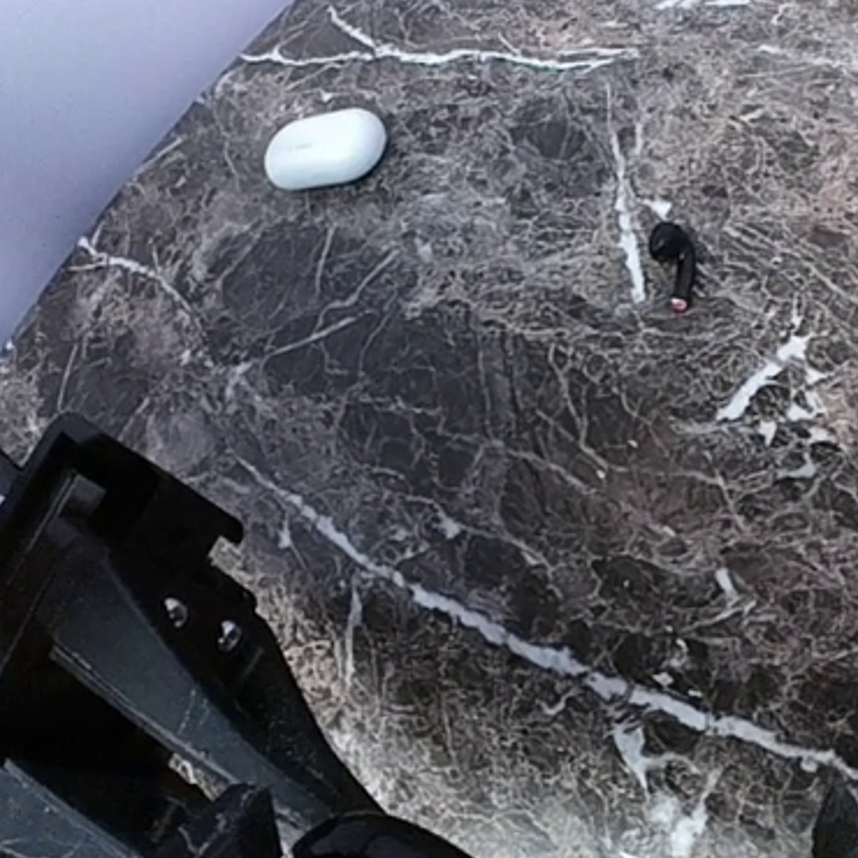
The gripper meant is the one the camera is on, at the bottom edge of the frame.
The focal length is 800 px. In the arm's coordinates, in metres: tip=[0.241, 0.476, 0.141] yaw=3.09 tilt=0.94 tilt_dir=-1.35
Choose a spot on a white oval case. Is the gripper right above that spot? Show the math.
White oval case: at (328, 149)
Spot straight below the gripper: (705, 804)
Offset right in the picture ≈ -0.145 m
Offset up in the picture ≈ 0.273 m
Picture right, in the arm's axes = (cos(yaw), sin(yaw)) = (cos(3.09), sin(3.09)) = (-0.999, 0.052)
Picture up, in the arm's axes = (-sin(yaw), cos(yaw)) = (-0.052, -0.999)
Move = offset right · picture right + offset up · picture up = -0.145 · (-0.999, 0.052) + 0.273 · (-0.052, -0.999) = (0.131, -0.280) m
New position = tip + move = (0.241, 0.476) + (0.131, -0.280) = (0.372, 0.196) m
Length of the move = √(0.131² + (-0.280)²) = 0.309 m
Lined up (within 0.02 m)? 0.309 ≥ 0.02, so no
